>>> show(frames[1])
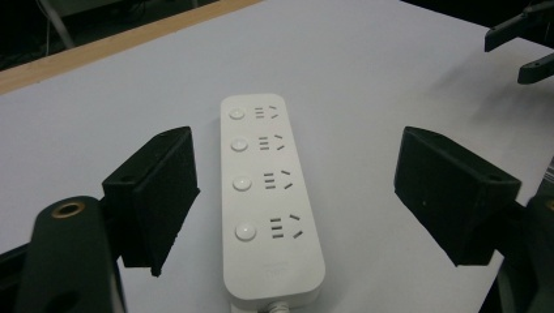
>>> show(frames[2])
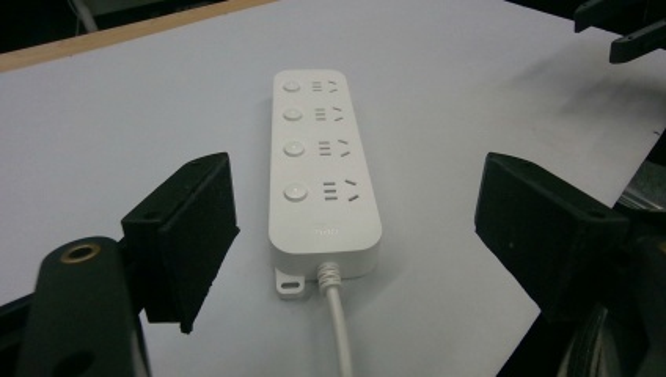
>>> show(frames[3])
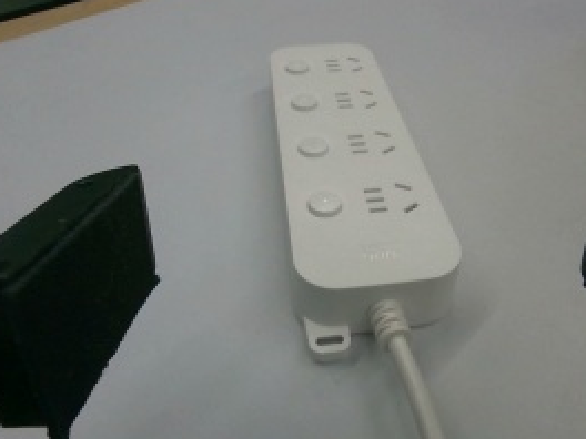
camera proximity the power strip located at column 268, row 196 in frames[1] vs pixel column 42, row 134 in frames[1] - the power strip located at column 268, row 196 in frames[1]
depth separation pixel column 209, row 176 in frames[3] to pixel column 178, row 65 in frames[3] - 10.2 cm
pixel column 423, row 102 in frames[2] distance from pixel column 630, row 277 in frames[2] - 30.8 cm
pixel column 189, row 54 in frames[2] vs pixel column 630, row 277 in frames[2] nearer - pixel column 630, row 277 in frames[2]
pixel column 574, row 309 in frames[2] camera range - 7.9 cm
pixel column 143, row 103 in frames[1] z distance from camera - 34.0 cm
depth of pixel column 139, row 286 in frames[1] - 20.5 cm
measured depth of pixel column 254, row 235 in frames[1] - 19.8 cm
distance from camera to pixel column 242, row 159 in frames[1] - 24.6 cm
